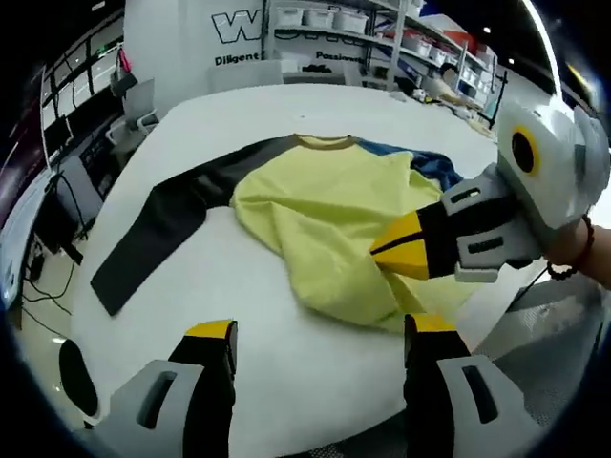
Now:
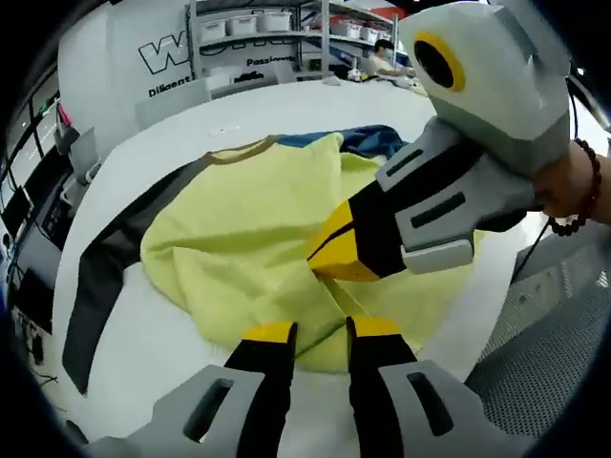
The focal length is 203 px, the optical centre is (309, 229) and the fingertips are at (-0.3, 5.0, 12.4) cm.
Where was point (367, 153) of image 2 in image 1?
[427, 174]
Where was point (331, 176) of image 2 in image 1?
[403, 185]
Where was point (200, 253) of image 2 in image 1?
[295, 212]
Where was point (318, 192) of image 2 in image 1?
[392, 194]
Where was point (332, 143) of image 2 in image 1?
[406, 160]
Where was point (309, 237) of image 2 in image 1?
[384, 224]
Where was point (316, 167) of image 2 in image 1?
[392, 175]
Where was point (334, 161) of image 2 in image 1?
[406, 175]
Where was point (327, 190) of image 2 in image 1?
[399, 195]
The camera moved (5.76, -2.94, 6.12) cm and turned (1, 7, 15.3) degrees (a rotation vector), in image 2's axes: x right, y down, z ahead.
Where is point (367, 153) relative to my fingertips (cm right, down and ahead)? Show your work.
Same point in image 1: (427, 174)
Lens distortion: too large to triangulate
Estimated depth ≈ 28.4 cm
Right of the camera ≈ 8.7 cm
Down from the camera ≈ -11.6 cm
Offset = (right, down, depth) - fingertips = (8.7, -11.6, 28.4) - (-0.3, 5.0, 12.4) = (9.0, -16.6, 16.0) cm
Would closing now pinch that exact spot? no
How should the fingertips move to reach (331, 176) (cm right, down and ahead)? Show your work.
Same point in image 1: (403, 185)
Lens distortion: too large to triangulate
Estimated depth ≈ 23.0 cm
Right of the camera ≈ 2.5 cm
Down from the camera ≈ -6.2 cm
Offset = (right, down, depth) - fingertips = (2.5, -6.2, 23.0) - (-0.3, 5.0, 12.4) = (2.8, -11.2, 10.6) cm
Would closing now pinch that exact spot? no
